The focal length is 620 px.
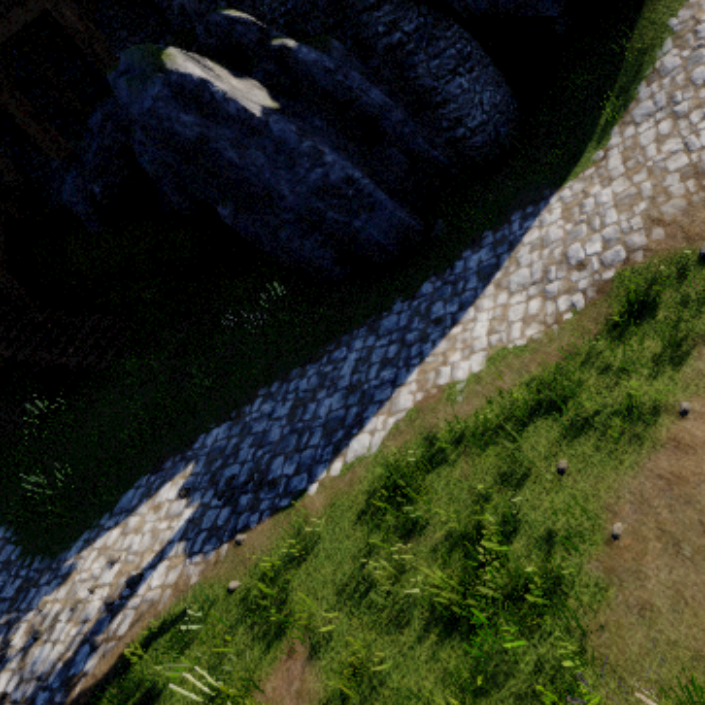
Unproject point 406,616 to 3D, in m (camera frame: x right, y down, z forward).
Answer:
(0.70, 3.04, 7.95)

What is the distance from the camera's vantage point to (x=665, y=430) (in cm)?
735

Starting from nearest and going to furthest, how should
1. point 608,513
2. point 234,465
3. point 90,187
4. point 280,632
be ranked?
point 608,513 < point 280,632 < point 234,465 < point 90,187

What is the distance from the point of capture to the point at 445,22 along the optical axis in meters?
12.9

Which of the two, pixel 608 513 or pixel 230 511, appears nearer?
pixel 608 513

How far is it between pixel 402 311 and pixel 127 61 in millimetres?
7182

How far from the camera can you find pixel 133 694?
9.82m

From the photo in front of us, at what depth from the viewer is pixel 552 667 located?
660 cm

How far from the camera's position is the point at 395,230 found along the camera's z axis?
1321cm

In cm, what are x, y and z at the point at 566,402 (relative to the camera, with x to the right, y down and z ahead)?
(295, 66, 846)

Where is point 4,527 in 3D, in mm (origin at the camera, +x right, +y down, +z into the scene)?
(-7260, 3522, 14916)

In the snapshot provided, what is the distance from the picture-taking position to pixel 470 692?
22.5 feet

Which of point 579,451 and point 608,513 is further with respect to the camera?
point 579,451

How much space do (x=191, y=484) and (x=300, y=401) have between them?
2468 millimetres

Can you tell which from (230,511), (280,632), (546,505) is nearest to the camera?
(546,505)

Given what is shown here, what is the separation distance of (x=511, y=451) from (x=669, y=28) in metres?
8.84

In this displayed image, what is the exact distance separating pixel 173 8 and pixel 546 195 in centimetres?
1032

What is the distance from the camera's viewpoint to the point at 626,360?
327 inches

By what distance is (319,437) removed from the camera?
36.4 feet

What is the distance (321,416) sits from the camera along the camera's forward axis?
1145cm

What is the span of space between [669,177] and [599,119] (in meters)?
2.81

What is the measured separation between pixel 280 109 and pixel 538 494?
8.65m

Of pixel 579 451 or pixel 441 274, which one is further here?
pixel 441 274
